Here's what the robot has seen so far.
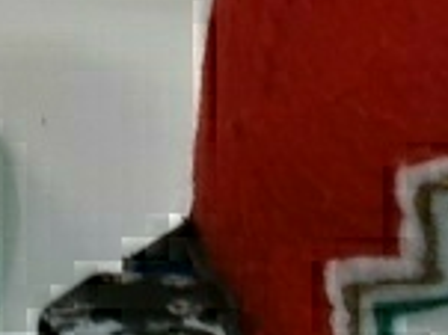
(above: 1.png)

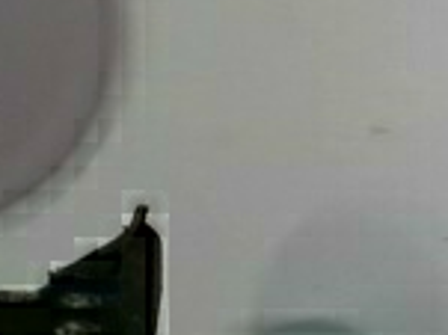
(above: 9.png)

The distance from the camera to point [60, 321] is 11.9 cm.
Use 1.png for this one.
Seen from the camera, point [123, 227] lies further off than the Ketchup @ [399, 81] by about 25.7 cm.
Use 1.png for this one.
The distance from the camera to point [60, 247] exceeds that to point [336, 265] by 25.1 cm.
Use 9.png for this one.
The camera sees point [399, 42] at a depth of 58.0 cm.
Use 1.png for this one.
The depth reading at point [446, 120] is 11.5 cm.
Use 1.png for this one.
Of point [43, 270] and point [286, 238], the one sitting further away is point [43, 270].
